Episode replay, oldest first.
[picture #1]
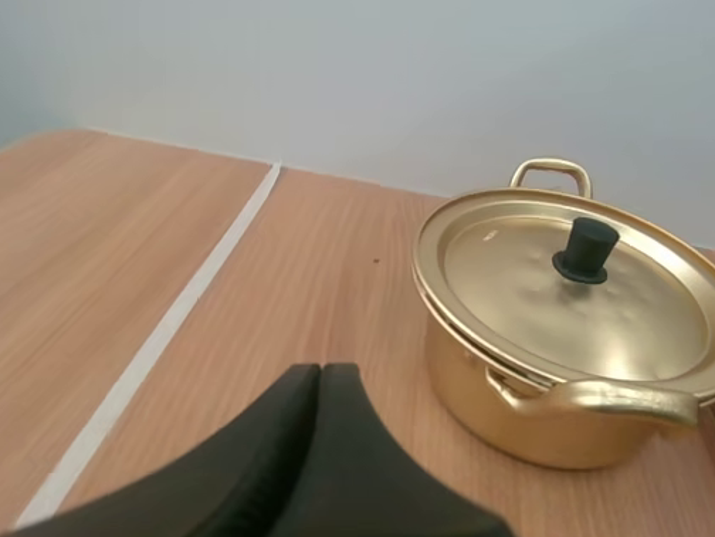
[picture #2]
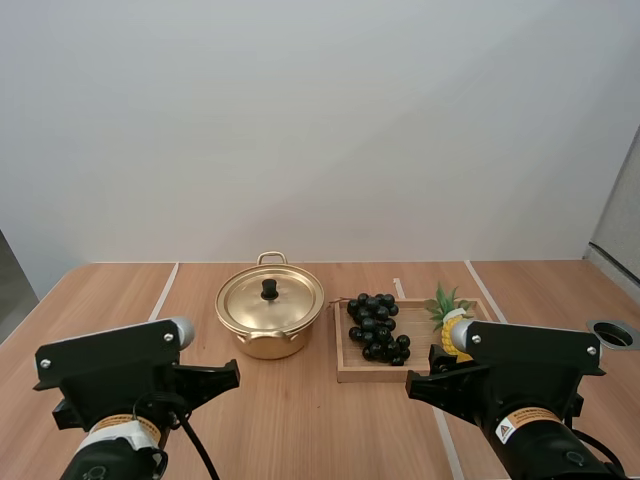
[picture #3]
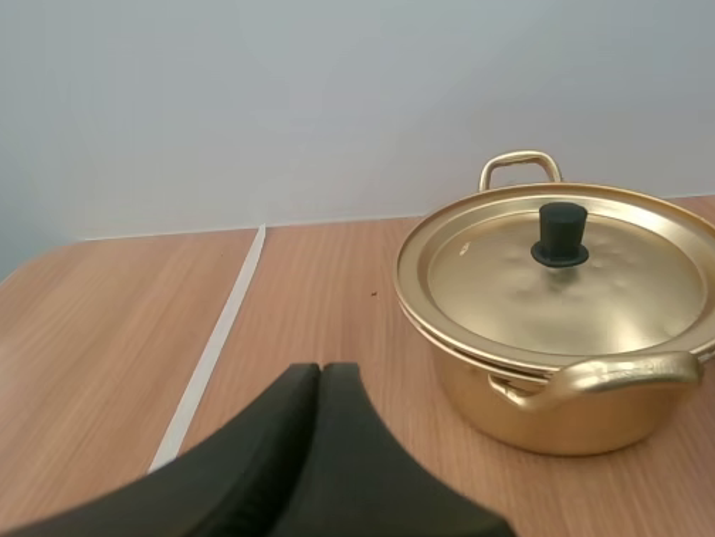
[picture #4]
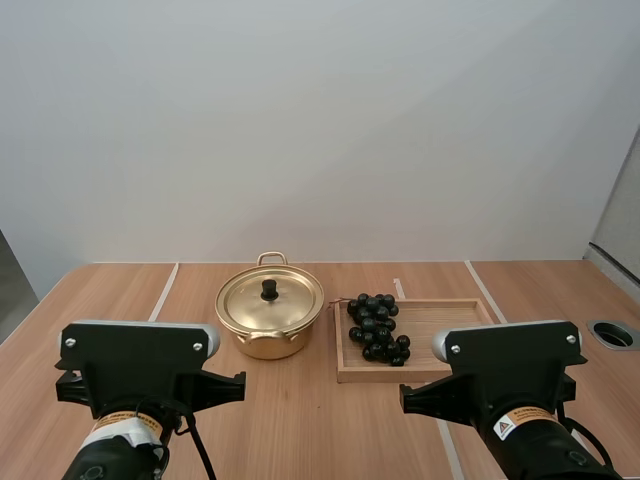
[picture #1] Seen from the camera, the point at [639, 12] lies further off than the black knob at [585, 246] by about 124 mm.
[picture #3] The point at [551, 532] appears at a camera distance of 230 mm.
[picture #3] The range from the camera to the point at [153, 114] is 467 mm.
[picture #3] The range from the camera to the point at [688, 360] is 179 mm.
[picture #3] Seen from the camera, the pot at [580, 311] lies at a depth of 238 mm.
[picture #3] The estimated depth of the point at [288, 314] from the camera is 394 mm.
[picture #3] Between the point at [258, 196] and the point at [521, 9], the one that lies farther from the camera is the point at [258, 196].
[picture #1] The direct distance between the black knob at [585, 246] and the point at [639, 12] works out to 232 mm.
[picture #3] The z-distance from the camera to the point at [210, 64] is 439 mm.
